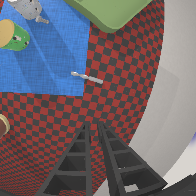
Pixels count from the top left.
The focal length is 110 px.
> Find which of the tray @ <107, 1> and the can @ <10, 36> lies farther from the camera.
the tray
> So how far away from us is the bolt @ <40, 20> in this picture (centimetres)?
22.6 centimetres
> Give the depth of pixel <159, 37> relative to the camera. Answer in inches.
13.7 inches
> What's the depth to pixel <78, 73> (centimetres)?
31.8 centimetres
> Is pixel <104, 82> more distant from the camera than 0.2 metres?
yes
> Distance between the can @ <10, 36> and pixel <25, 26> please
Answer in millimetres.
127 millimetres
